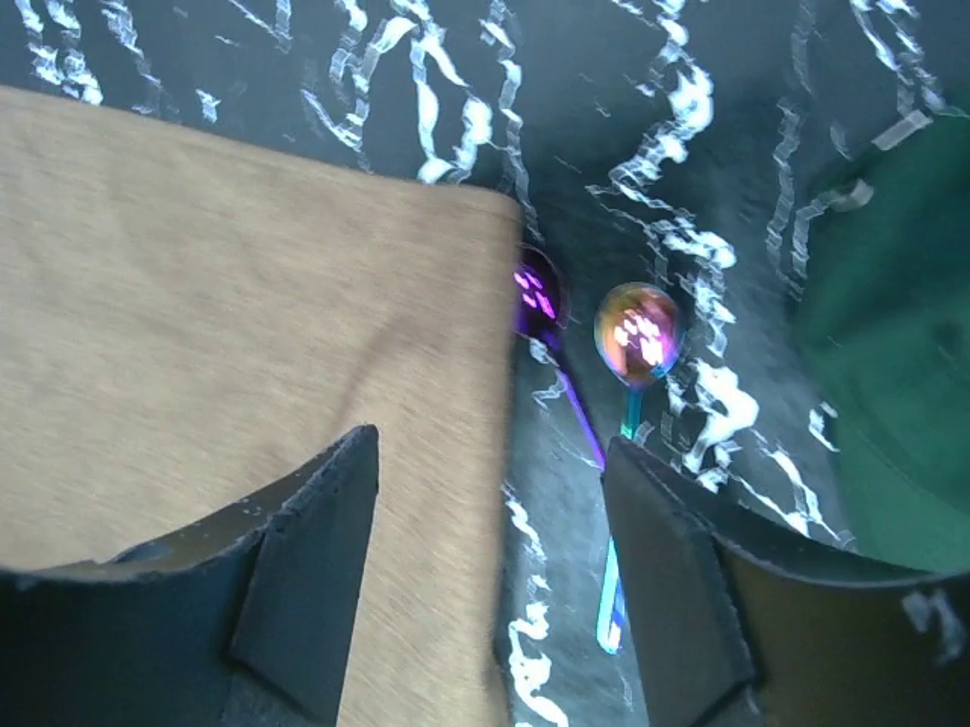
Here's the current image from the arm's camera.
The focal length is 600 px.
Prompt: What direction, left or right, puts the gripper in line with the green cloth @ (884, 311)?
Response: right

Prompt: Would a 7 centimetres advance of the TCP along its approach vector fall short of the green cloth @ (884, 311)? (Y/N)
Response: Y

